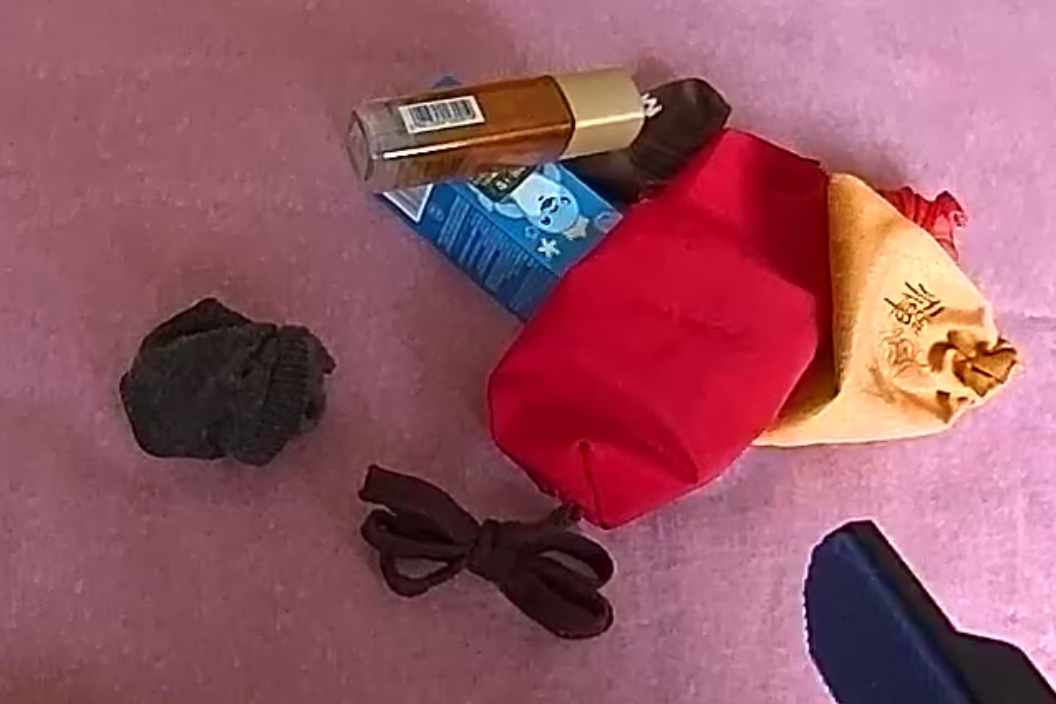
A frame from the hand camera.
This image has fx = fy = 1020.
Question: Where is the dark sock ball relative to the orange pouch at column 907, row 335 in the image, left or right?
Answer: Left

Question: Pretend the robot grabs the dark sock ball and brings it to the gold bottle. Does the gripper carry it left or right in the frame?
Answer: Right

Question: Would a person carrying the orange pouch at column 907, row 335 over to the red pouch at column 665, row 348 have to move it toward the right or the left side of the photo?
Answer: Left

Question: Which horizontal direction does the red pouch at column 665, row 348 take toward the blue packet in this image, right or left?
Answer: Left

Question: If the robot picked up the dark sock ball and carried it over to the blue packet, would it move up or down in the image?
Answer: Up

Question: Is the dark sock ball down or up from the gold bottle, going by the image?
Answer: Down

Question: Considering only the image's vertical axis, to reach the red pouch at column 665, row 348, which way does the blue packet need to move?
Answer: Down

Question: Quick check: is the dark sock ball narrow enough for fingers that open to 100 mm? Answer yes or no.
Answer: Yes

